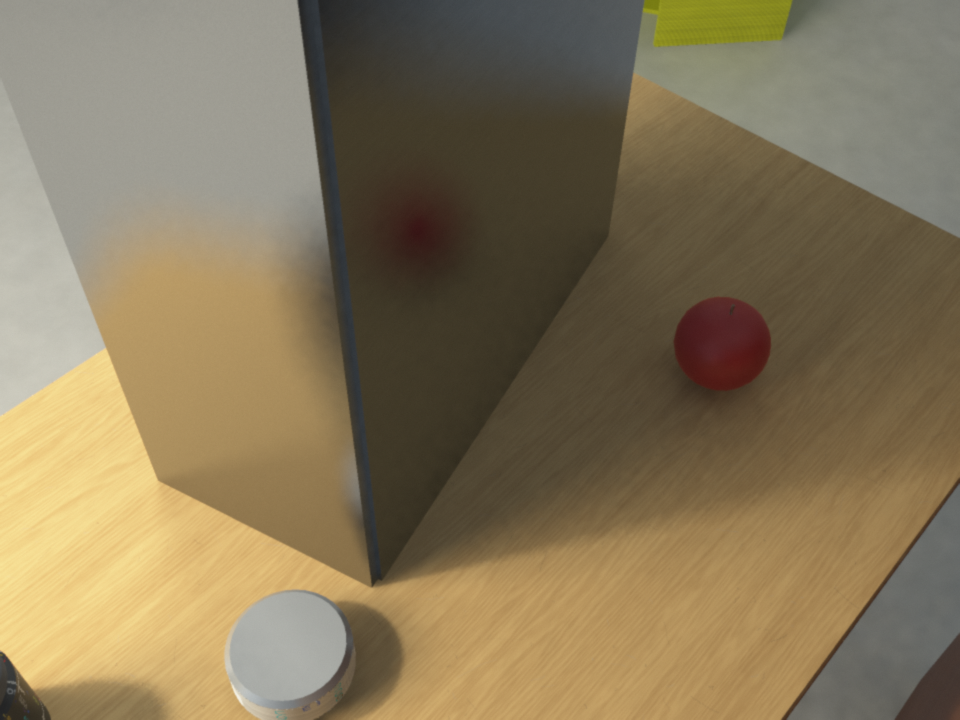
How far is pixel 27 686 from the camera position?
65.2cm

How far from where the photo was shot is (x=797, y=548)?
2.585ft

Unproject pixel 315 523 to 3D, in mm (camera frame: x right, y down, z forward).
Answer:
(-115, 114, 729)

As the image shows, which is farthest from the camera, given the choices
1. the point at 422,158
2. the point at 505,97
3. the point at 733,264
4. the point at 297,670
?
the point at 733,264

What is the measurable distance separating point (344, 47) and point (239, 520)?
17.85 inches

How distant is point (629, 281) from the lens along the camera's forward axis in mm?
967

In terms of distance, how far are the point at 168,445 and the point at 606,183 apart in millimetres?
435

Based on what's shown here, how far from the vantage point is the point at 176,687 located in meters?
0.709

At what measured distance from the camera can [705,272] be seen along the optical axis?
97.7 centimetres

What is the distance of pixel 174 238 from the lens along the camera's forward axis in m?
0.560

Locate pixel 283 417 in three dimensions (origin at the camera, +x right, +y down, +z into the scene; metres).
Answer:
(-0.121, 0.035, 0.642)

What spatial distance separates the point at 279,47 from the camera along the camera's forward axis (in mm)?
423

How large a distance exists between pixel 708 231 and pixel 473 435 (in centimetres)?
34.1

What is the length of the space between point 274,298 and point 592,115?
35.4cm

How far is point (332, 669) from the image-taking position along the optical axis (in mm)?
683

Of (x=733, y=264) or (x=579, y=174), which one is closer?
(x=579, y=174)

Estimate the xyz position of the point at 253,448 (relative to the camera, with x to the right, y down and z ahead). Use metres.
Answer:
(-0.150, 0.059, 0.693)

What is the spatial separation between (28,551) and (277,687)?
0.779 feet

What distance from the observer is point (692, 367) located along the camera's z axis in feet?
2.797

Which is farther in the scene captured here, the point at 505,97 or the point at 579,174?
the point at 579,174

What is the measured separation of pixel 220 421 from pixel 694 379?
0.390 meters

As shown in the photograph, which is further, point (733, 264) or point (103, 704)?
point (733, 264)

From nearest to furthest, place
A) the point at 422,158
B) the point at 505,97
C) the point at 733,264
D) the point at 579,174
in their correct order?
1. the point at 422,158
2. the point at 505,97
3. the point at 579,174
4. the point at 733,264
